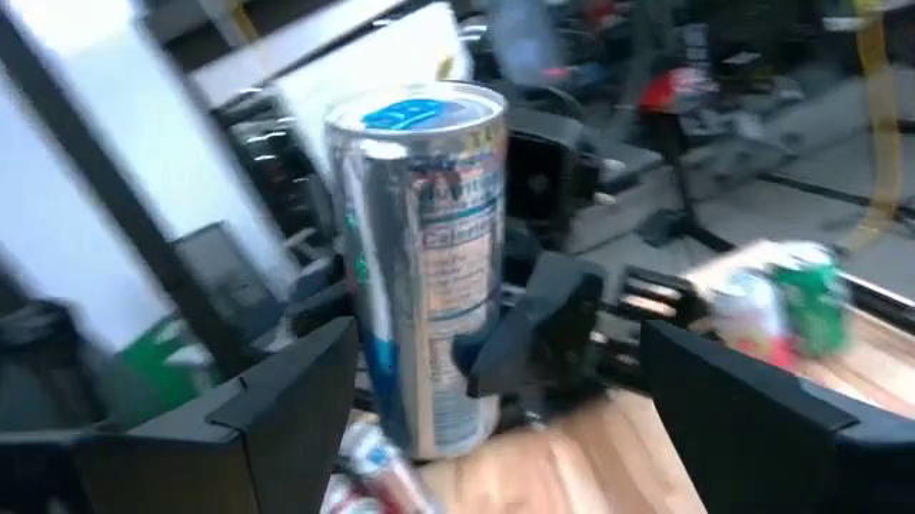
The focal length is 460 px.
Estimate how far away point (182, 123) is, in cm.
318.5
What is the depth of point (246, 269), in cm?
298.6
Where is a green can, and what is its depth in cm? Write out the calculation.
Location: (808, 279)
Opposite edges: (796, 242), (833, 353)
Size in pixels = sqrt((833 - 796)^2 + (353 - 242)^2) = 117 px
Real size ≈ 12.9 cm
Distance from the camera = focal length * real size / size in pixels = 460 * 12.9 / 117 = 50.7 cm
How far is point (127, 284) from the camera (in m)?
2.808
